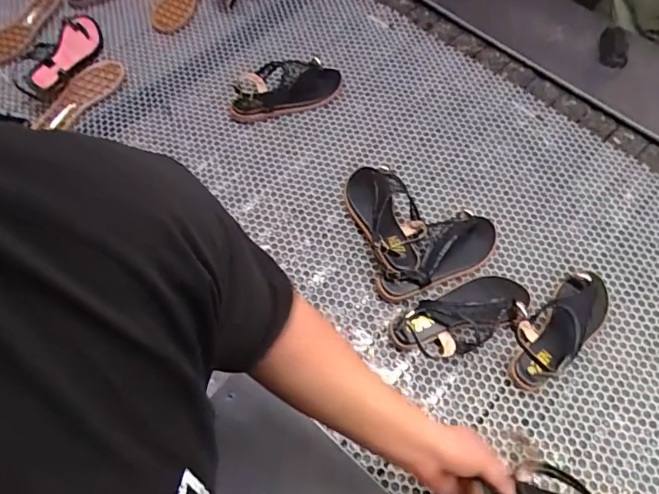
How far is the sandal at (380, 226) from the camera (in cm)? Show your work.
Edges: (359, 167), (416, 266)
True span ~ 20.1 cm
Span in pixels = sqrt((416 - 359)**2 + (266 - 167)**2) = 114 px
Focal length ~ 480 px
Distance from the camera = focal length * true span / span in pixels = 480 * 20.1 / 114 = 84.6 cm
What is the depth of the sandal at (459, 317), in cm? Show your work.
Edges: (393, 344), (527, 290)
True span ~ 23.1 cm
Span in pixels = sqrt((527 - 393)**2 + (344 - 290)**2) = 144 px
Distance from the camera = focal length * true span / span in pixels = 480 * 23.1 / 144 = 77.0 cm
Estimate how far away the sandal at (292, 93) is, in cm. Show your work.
Edges: (231, 102), (341, 77)
True span ~ 24.0 cm
Span in pixels = sqrt((341 - 231)**2 + (102 - 77)**2) = 113 px
Distance from the camera = focal length * true span / span in pixels = 480 * 24.0 / 113 = 101.9 cm
